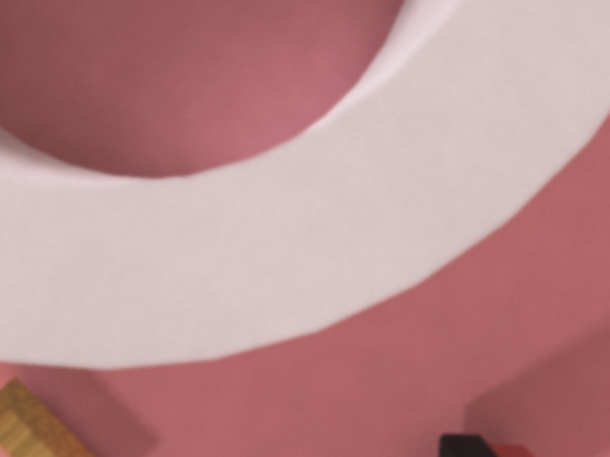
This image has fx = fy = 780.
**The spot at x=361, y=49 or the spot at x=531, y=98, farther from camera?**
the spot at x=361, y=49

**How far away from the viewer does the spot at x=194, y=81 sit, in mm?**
112mm

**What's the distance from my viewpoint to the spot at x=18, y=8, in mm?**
109mm

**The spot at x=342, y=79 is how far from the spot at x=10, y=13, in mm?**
49mm

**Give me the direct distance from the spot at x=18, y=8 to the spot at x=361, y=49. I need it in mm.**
50mm

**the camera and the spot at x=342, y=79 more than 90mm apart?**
yep

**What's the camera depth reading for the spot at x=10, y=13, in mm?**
109mm

